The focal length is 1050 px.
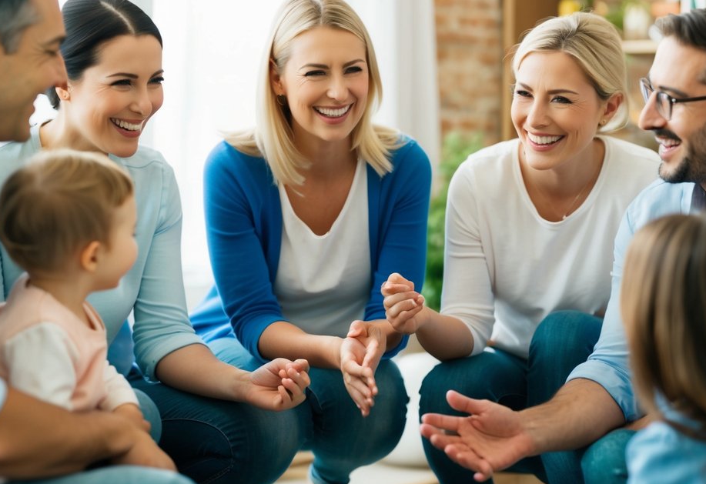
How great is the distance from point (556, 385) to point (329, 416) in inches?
20.1

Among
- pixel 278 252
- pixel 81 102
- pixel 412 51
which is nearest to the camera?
pixel 81 102

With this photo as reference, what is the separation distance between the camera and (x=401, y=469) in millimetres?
3396

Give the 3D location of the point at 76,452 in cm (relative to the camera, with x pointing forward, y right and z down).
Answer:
(151, -39, 30)

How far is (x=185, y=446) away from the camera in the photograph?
213cm

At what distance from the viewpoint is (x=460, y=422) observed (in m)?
1.90

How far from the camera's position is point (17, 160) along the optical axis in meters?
2.03

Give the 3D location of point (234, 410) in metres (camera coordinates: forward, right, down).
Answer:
(2.16, -0.24, 0.34)

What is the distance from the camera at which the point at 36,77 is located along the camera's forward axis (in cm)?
161

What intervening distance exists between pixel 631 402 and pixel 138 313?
102cm

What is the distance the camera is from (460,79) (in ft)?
16.5

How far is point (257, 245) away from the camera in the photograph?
2.46 meters

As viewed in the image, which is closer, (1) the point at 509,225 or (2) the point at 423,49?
(1) the point at 509,225

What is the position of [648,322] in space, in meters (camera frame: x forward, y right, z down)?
(1.41, 0.40, 0.11)

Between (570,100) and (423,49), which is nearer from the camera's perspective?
(570,100)

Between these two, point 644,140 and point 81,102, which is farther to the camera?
point 644,140

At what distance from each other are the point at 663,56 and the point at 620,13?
2863 millimetres

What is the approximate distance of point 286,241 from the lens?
2.52 meters

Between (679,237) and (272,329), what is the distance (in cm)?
117

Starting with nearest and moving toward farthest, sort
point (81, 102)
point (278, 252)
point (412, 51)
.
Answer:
point (81, 102), point (278, 252), point (412, 51)

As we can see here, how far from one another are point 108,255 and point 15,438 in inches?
12.8

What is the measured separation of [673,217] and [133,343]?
1238 millimetres

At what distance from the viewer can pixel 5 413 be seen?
1.41m
